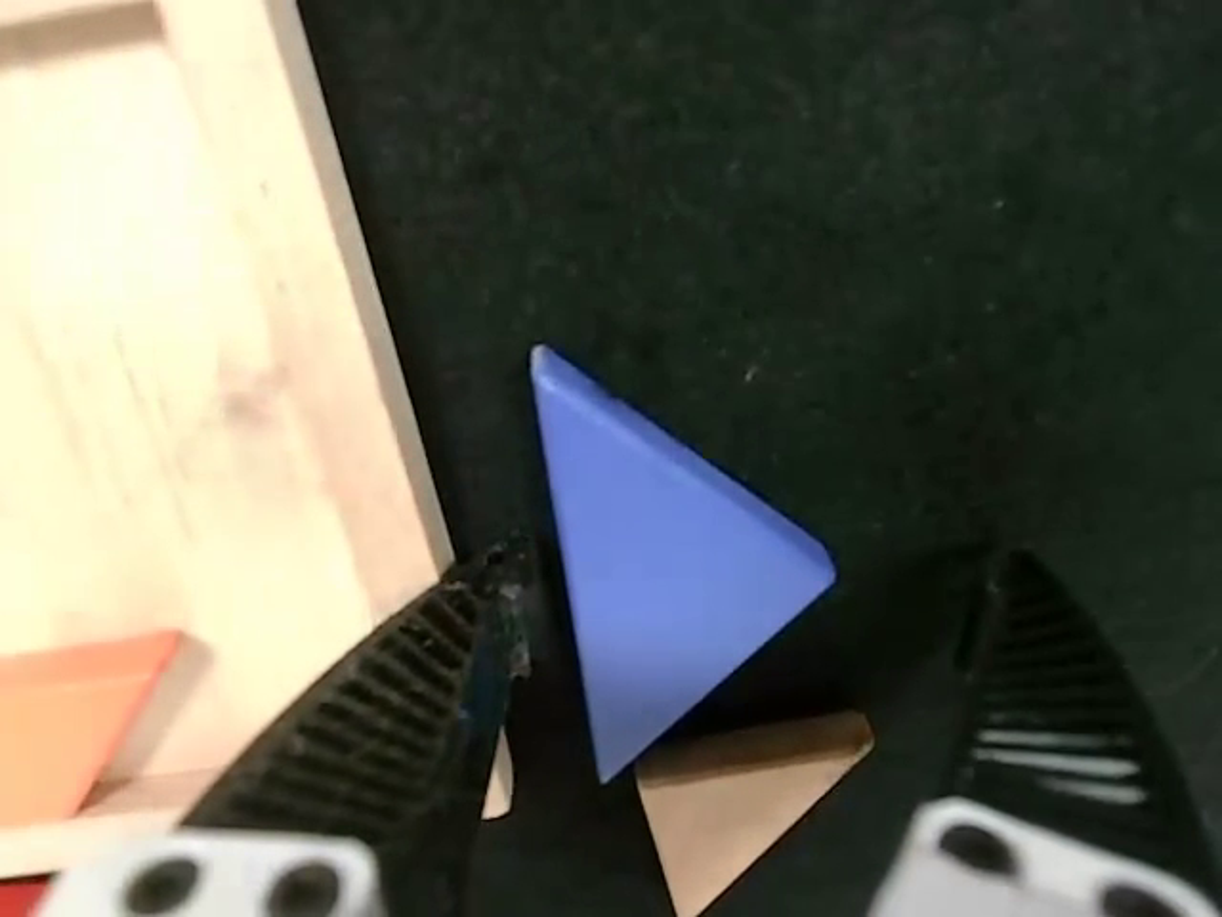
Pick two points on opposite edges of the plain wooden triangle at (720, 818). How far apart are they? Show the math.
True span ≈ 3.0 cm
Edge pixels: (653, 840), (835, 782)
Span in the image = √((835 − 653)² + (840 − 782)²) = 191 px
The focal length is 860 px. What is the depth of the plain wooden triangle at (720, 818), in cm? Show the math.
Distance from the camera = focal length × true span / span in the image = 860 × 3.0 / 191 = 13.5 cm
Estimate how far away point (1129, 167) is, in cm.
10.4
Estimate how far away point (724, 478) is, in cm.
11.7
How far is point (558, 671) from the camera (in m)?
0.134
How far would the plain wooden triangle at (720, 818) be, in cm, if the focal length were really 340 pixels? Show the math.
Distance from the camera = focal length × true span / span in the image = 340 × 3.0 / 191 = 5.3 cm
